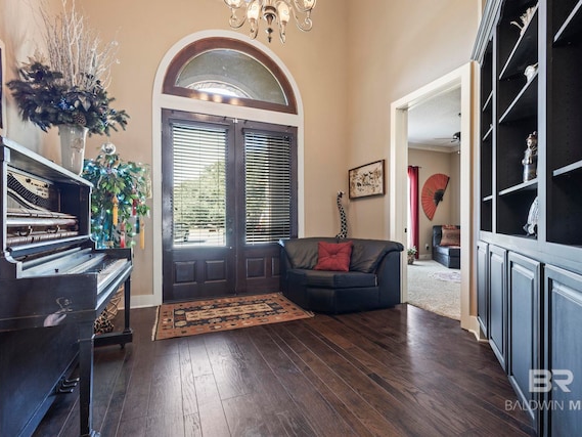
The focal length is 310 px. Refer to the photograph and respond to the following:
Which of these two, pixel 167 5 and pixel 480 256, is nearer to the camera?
pixel 480 256

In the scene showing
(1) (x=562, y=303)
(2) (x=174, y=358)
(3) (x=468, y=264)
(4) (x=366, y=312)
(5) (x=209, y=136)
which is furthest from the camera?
(5) (x=209, y=136)

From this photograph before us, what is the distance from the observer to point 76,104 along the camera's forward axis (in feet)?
7.31

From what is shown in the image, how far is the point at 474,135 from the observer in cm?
283

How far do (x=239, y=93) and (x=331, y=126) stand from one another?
152 centimetres

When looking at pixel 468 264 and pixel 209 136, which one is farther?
pixel 209 136

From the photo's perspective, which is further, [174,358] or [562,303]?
[174,358]

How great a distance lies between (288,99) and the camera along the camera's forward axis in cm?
479

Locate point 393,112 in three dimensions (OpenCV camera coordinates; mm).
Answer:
(1331, -1379, 3943)

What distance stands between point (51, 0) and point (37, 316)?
123 inches

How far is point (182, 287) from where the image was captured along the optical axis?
4159mm

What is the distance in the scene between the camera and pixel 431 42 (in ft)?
10.9

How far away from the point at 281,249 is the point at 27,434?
10.2ft

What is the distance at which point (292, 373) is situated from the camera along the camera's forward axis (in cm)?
214

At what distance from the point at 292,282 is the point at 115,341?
6.40 ft

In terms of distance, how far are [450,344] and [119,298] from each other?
126 inches

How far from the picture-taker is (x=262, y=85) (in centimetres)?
469

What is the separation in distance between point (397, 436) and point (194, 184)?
363 centimetres

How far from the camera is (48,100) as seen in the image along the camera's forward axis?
7.02 feet

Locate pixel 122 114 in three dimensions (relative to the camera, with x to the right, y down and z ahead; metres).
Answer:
(-1.43, -0.88, 2.67)

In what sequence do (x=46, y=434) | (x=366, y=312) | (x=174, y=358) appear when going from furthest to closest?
(x=366, y=312) → (x=174, y=358) → (x=46, y=434)

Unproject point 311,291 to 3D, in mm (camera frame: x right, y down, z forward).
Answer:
(239, 833, 3522)

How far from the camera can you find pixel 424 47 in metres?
3.43
